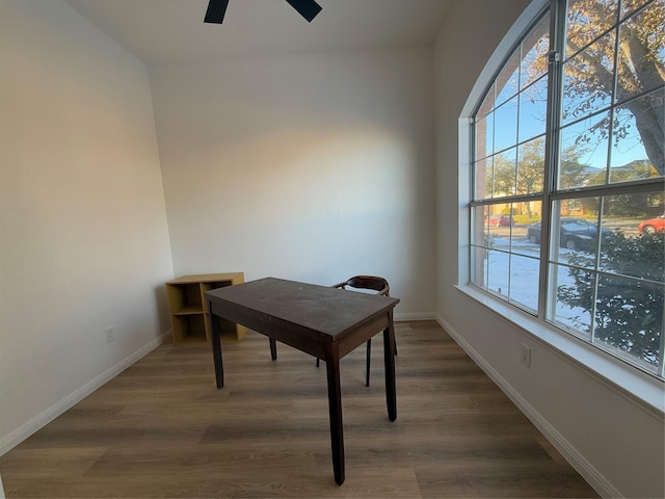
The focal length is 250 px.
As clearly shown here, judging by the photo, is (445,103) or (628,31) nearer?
(628,31)

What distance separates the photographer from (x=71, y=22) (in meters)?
1.98

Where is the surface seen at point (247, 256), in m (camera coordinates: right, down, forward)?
(-1.00, 0.08, 2.99)

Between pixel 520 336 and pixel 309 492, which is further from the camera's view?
pixel 520 336

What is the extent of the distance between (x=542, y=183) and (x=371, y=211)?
1589mm

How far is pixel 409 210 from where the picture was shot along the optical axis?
9.43ft

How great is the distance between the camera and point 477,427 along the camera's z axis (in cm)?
148

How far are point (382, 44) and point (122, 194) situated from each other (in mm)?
2950

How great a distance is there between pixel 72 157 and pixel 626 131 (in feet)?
11.1

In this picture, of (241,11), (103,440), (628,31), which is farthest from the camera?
(241,11)

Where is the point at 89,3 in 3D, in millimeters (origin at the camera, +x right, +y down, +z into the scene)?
(-1883, -1908, 1972)

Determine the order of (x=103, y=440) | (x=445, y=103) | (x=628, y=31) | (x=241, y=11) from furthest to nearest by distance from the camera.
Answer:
(x=445, y=103)
(x=241, y=11)
(x=103, y=440)
(x=628, y=31)

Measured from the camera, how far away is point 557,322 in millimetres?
1461

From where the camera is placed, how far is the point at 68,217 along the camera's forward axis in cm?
189

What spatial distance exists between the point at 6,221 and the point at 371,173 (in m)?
2.82

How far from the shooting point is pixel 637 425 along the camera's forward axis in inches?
37.5

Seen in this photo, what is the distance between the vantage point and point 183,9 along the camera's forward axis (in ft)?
6.79

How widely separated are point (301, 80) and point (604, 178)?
2.69 meters

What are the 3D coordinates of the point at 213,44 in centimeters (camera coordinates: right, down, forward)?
(-117, -202, 250)

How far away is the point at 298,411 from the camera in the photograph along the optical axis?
1.68 m

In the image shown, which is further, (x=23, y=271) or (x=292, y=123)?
(x=292, y=123)

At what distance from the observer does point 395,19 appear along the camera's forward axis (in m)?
2.27

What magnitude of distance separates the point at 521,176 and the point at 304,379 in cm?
218
